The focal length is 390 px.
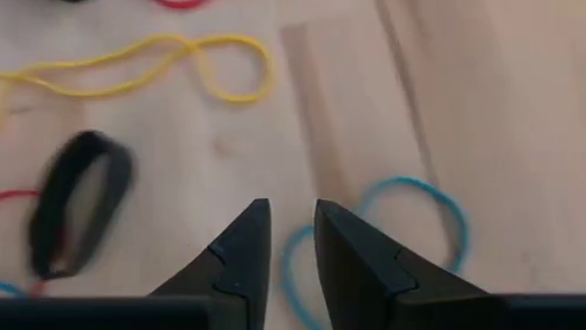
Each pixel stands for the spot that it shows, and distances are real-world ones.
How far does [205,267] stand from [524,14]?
0.565 ft

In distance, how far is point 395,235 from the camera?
152 mm

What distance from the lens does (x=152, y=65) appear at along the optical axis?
0.525 feet

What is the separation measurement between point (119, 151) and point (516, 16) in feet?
0.570

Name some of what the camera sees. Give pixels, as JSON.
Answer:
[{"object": "blue band", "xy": [406, 233]}]

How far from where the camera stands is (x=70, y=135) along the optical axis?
0.505 ft

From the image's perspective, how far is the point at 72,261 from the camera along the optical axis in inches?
5.65

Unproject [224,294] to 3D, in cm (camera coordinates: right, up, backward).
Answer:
(-1.0, -2.0, -5.9)

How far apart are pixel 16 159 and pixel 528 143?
0.209m

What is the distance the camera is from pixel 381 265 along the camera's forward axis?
0.071m

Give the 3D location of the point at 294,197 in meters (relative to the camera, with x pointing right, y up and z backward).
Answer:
(0.000, -0.013, -0.153)

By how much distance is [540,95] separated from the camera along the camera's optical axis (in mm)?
163

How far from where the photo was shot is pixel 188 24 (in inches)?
6.44

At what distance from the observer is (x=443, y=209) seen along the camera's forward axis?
6.07 inches

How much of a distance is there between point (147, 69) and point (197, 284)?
12.5cm
